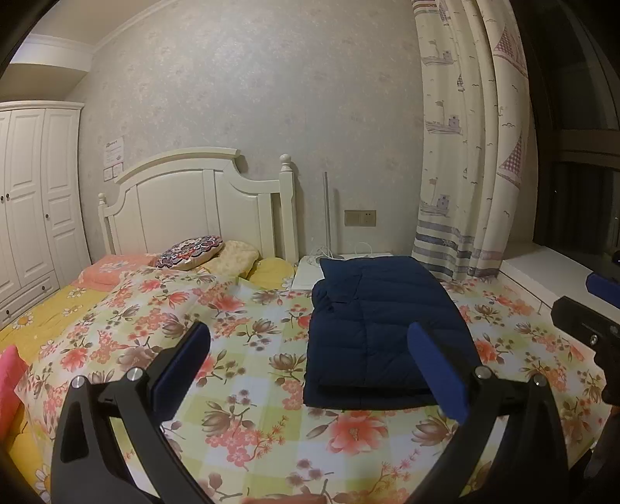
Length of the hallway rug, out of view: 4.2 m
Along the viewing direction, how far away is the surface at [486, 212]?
55.8cm
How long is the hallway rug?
4.2 m
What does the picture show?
A robot gripper's view of a folded padded item on a floral-covered bed in a bedroom.
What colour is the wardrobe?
White
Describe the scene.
A bedroom has a bed covered with floral fabric, and a folded dark padded item lies on top of it. Behind it are a pale headboard and patterned wallpaper, with a wardrobe on the left and a curtained window on the right. Dark gripper fingers reach in from the bottom of the view.
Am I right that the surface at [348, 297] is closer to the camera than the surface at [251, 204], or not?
yes
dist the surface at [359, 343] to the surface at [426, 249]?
86.8cm
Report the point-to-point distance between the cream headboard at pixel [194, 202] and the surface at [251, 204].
36.4cm
